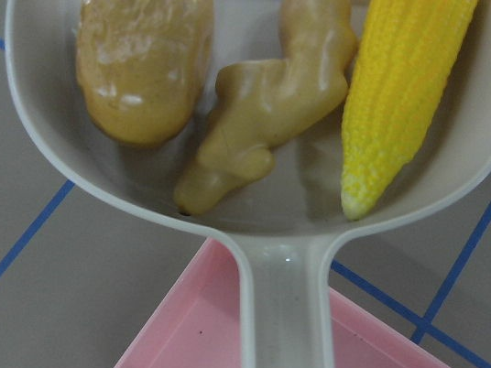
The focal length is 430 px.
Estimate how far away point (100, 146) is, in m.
0.190
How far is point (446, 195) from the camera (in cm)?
15.1
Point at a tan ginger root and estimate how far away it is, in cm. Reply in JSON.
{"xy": [271, 100], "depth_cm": 18.0}
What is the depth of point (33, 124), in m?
0.149
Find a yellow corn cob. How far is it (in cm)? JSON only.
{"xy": [412, 37], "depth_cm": 16.8}
